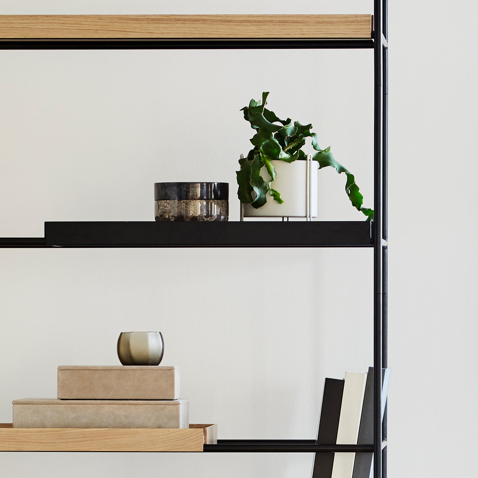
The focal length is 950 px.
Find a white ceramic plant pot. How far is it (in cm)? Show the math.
Pixel: (287, 191)
Edges: (244, 217), (317, 163)
Apparent size = √((317 - 244)² + (217 - 163)²) = 91 px
True size ≈ 17.3 cm
Depth = focal length · true size / apparent size = 950 · 17.3 / 91 = 180.6 cm
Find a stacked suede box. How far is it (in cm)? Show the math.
Pixel: (109, 400)
Edges: (14, 407), (188, 400)
Apparent size = √((188 - 14)² + (407 - 400)²) = 174 px
True size ≈ 32.9 cm
Depth = focal length · true size / apparent size = 950 · 32.9 / 174 = 179.6 cm
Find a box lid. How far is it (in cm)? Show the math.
Pixel: (95, 402)
Edges: (12, 402), (188, 402)
Apparent size = 188 - 12 = 176 px
True size ≈ 33.4 cm
Depth = focal length · true size / apparent size = 950 · 33.4 / 176 = 180.3 cm
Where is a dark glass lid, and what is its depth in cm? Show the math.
Pixel: (191, 191)
Edges: (154, 191), (228, 191)
Apparent size = 228 - 154 = 74 px
True size ≈ 14.1 cm
Depth = focal length · true size / apparent size = 950 · 14.1 / 74 = 181.0 cm
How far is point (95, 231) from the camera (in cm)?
179.6
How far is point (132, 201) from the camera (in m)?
2.07
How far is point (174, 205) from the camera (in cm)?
182.4
